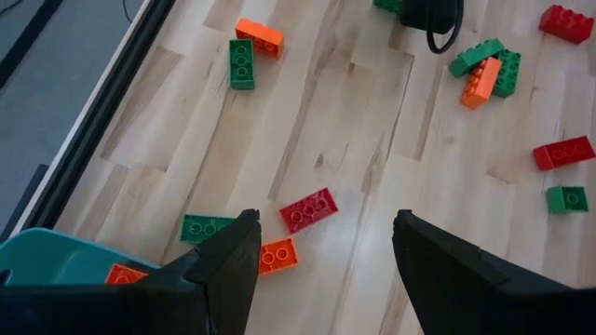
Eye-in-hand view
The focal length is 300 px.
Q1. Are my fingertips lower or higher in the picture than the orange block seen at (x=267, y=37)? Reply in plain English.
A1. In the picture, the fingertips appear lower than the orange block seen at (x=267, y=37).

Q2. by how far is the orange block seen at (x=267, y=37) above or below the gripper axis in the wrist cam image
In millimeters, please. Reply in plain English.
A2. In the wrist view, the vertical jog that puts the tool tip in line with the orange block seen at (x=267, y=37) is 85 millimeters up.

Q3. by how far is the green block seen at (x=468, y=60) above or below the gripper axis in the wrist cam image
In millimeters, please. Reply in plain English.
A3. In the wrist view, the vertical jog that puts the tool tip in line with the green block seen at (x=468, y=60) is 58 millimeters up.

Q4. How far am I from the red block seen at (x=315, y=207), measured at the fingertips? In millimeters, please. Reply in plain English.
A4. The red block seen at (x=315, y=207) sits 252 millimeters from the gripper's fingertips.

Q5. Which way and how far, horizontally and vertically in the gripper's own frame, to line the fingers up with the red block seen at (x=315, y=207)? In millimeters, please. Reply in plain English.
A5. The alignment correction needed for the red block seen at (x=315, y=207) in the end effector's frame is 6 millimeters right and 109 millimeters down.

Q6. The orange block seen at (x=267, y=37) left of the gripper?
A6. Yes.

